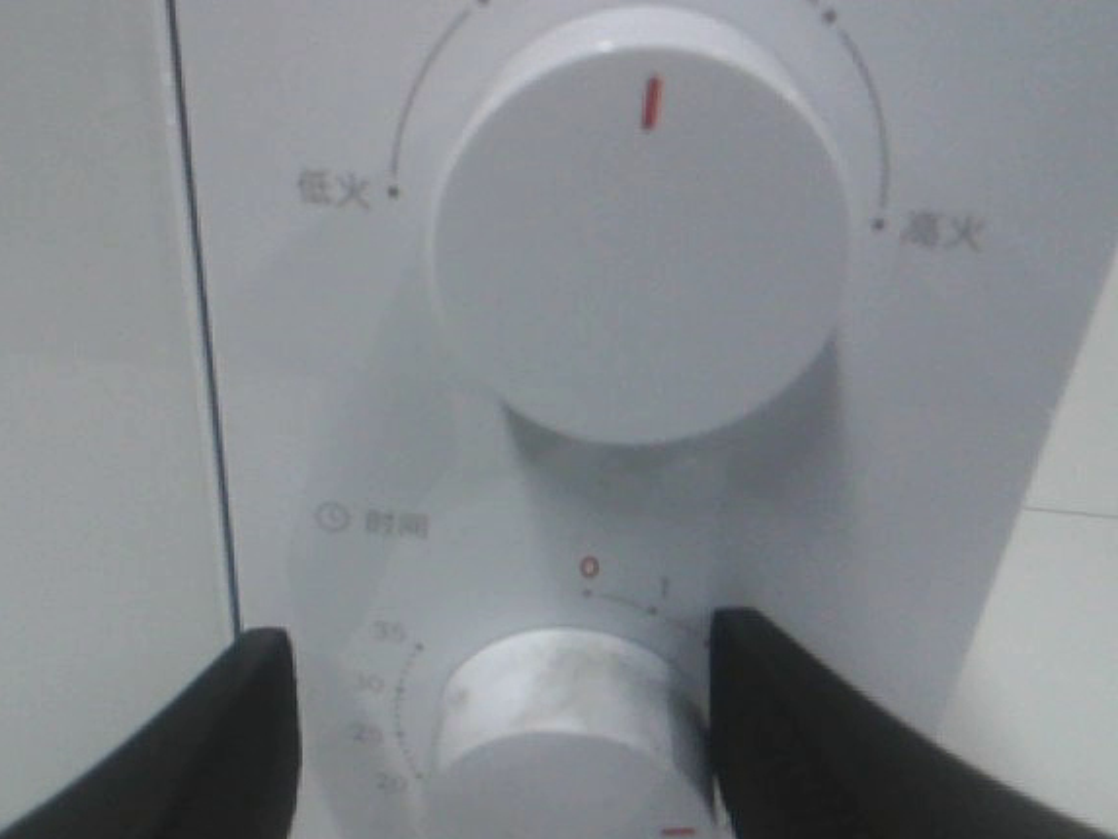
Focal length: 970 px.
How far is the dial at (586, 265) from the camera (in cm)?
8.0
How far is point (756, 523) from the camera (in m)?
0.114
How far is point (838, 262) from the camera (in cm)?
8.2
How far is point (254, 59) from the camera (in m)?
0.096
